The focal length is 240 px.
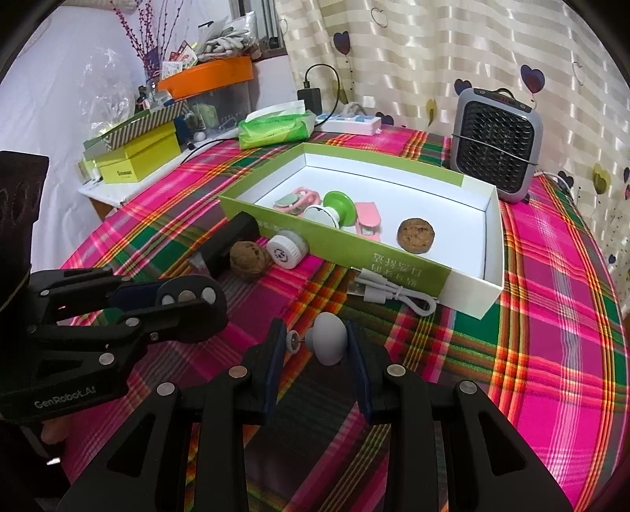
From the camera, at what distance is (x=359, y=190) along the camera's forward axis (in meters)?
0.25

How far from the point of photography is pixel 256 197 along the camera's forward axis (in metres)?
0.25

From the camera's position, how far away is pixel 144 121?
35.0 cm

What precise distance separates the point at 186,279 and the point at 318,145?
0.23 meters

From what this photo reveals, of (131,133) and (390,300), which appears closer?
(390,300)

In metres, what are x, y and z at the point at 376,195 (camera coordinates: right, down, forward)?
(0.066, -0.072, 0.243)

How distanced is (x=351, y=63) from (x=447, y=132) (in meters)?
0.27

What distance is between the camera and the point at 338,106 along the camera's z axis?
0.49 meters

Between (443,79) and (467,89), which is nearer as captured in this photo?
(467,89)

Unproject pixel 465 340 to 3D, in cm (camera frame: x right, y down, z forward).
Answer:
(9.7, 4.9, 12.7)

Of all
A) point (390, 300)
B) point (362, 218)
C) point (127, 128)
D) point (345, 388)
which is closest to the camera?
point (345, 388)

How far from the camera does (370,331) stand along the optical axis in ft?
0.47

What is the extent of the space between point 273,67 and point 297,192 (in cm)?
57.0

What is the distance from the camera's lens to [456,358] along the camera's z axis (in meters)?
0.12

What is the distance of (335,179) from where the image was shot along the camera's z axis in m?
0.27

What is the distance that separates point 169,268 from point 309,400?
0.568ft

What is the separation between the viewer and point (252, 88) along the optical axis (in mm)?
578

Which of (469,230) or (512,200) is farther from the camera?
(512,200)

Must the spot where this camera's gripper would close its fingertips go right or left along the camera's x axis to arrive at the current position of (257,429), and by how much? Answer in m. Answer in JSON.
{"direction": "left", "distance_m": 0.031}

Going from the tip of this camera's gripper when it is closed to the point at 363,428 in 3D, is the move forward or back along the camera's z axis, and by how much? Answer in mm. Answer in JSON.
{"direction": "back", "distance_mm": 27}

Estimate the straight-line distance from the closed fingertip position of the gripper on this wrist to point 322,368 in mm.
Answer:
23

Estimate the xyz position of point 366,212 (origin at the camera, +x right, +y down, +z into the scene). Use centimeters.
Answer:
(4.2, -4.1, 18.5)

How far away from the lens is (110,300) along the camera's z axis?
0.10m

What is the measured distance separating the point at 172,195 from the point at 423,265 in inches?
13.67

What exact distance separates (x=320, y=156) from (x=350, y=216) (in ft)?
0.44

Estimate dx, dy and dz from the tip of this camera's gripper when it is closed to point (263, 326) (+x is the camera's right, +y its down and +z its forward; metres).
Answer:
(-0.034, 0.004, 0.022)

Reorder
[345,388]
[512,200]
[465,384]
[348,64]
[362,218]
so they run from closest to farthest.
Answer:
[465,384], [345,388], [362,218], [512,200], [348,64]
